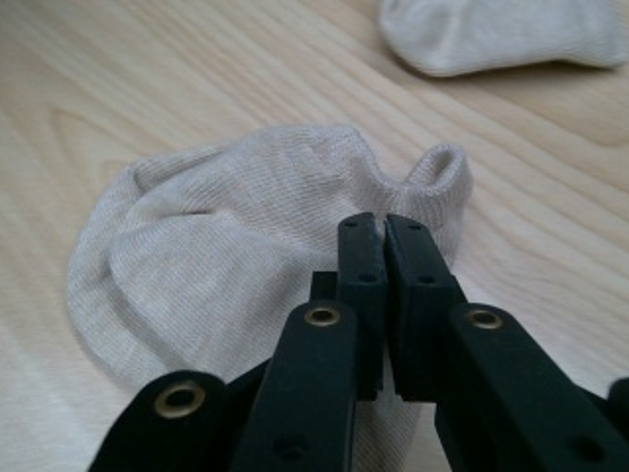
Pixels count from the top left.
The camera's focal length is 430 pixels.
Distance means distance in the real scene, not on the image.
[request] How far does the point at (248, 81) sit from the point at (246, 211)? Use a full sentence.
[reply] distance from the point at (246, 211) to the point at (248, 81) is roughly 2.5 inches
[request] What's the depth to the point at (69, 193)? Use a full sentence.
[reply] The point at (69, 193) has a depth from the camera of 5.1 inches.
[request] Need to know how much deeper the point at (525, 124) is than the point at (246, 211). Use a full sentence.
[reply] Taking the point at (246, 211) as the reference, the point at (525, 124) is farther away by 1.1 inches.
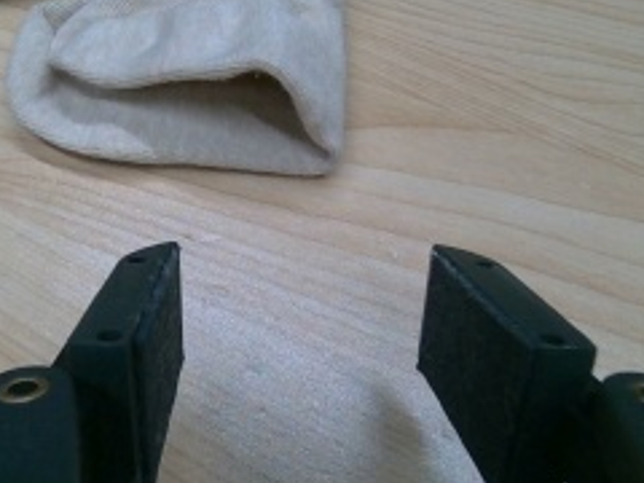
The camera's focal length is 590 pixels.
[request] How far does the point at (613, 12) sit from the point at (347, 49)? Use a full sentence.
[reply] distance from the point at (347, 49) to the point at (613, 12) is roughly 3.5 inches
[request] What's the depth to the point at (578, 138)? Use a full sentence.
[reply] The point at (578, 138) has a depth from the camera of 6.5 inches.
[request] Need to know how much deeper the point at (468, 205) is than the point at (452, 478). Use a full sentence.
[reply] Taking the point at (452, 478) as the reference, the point at (468, 205) is farther away by 1.5 inches.
